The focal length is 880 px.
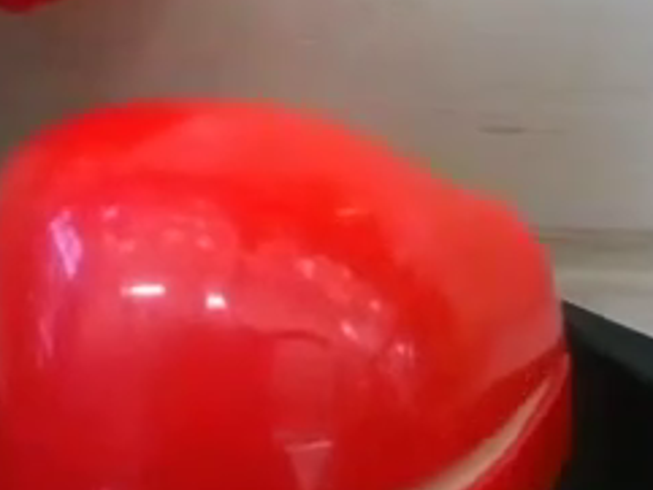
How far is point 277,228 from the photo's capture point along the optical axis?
74mm

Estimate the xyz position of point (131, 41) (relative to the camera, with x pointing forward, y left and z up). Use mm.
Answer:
(102, 23, 24)

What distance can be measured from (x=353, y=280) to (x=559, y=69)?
0.171ft

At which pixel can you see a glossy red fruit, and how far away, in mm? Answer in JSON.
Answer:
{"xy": [269, 355], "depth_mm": 70}

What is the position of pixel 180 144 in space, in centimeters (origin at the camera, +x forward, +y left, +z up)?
(7.9, 1.3, 0.9)

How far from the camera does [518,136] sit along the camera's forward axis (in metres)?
0.114

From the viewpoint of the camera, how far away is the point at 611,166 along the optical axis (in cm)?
11.8

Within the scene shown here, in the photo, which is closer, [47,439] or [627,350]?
[47,439]

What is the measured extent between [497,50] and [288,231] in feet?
0.160

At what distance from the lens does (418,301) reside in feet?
0.255

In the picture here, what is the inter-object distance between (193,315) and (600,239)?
0.069 m

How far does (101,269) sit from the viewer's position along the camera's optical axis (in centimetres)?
7.0

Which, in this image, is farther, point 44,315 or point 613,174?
point 613,174

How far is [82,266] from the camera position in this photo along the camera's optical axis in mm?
70

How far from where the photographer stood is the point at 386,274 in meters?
0.077

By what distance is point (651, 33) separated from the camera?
0.371 feet

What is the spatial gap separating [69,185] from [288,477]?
31mm

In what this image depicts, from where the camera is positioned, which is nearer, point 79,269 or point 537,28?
point 79,269
